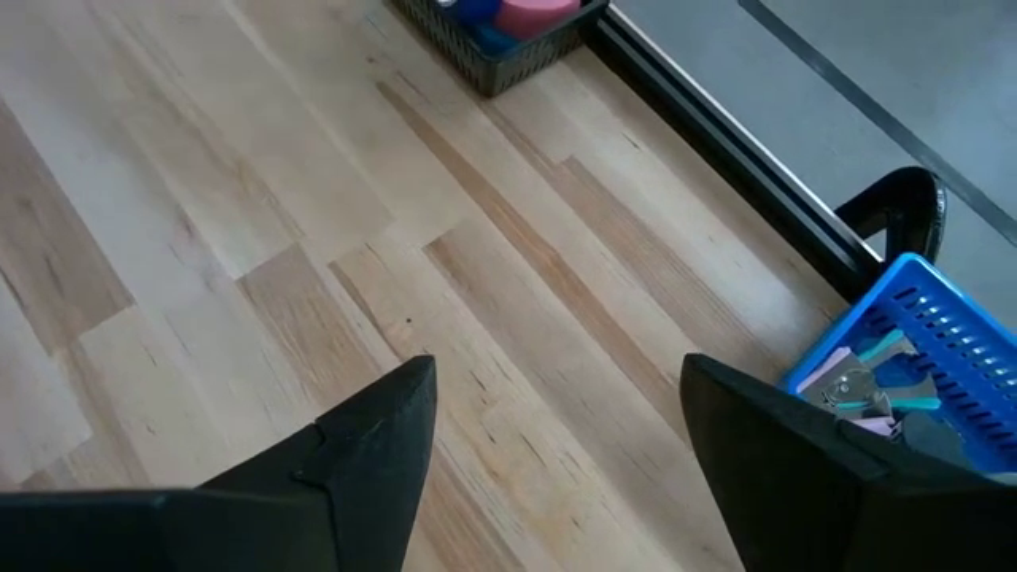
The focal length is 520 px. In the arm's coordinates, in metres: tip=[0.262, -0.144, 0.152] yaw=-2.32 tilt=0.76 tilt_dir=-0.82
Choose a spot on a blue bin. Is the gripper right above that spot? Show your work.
Blue bin: at (912, 302)
Going straight down, the gripper lands at: (516, 447)
Error right in the image ≈ 0.209 m
Error up in the image ≈ 0.072 m
Image right, in the arm's axes = (cos(yaw), sin(yaw)) = (cos(-2.32), sin(-2.32)) = (-0.681, -0.732)
Image up, in the arm's axes = (-sin(yaw), cos(yaw)) = (0.732, -0.681)
Move = error right * image right + error up * image up = 0.209 * (-0.681, -0.732) + 0.072 * (0.732, -0.681) = (-0.090, -0.202) m
Goal = tip + move = (0.262, -0.144) + (-0.090, -0.202) = (0.172, -0.346) m
Length of the move = sqrt((-0.090)^2 + (-0.202)^2) = 0.221 m
Lined up (within 0.02 m)? 0.221 >= 0.02, so no
